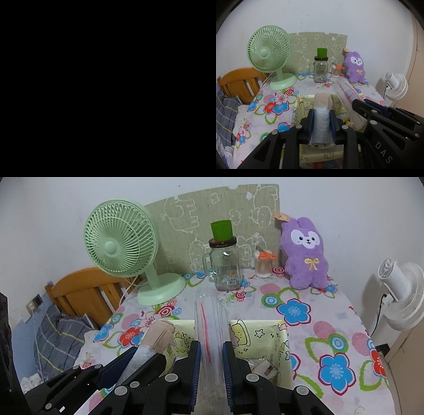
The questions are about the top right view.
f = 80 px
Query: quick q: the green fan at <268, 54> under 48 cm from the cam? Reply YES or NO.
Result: YES
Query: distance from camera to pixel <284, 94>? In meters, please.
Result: 0.354 m
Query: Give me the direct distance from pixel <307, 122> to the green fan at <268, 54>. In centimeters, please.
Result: 29.7 cm
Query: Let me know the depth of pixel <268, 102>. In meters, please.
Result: 0.307 m
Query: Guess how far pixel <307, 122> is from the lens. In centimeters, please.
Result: 8.5 cm
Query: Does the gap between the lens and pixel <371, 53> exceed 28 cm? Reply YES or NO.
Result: YES
